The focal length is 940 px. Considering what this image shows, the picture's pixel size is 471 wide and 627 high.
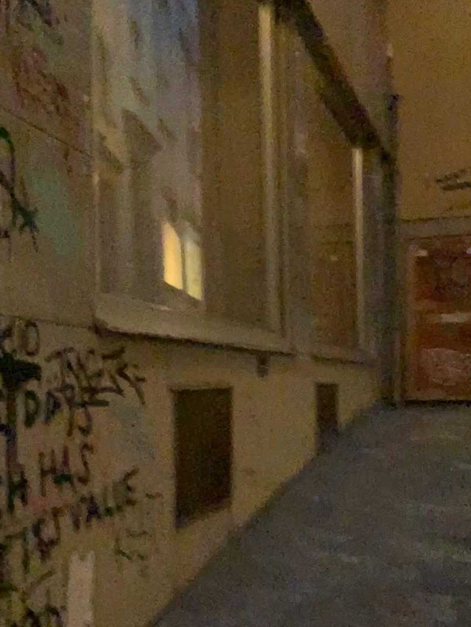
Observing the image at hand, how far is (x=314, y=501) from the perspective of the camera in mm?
3893

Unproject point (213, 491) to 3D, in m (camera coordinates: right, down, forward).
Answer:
(-0.07, 0.58, 3.04)

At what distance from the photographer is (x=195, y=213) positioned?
3.84 metres

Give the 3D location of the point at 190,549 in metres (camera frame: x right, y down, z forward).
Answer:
(-0.13, 0.71, 2.83)

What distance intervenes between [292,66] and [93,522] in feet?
9.40

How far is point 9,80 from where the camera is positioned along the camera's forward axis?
6.21ft

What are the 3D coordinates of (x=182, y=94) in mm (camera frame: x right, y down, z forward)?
(-208, -857, 3745)

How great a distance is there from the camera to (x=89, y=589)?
2.13 m

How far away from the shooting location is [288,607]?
2.68 m

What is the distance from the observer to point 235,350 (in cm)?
332

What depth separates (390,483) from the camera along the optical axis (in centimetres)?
411

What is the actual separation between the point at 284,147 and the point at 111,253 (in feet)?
7.01

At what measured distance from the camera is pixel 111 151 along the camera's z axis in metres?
2.37

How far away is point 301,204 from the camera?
4426 millimetres
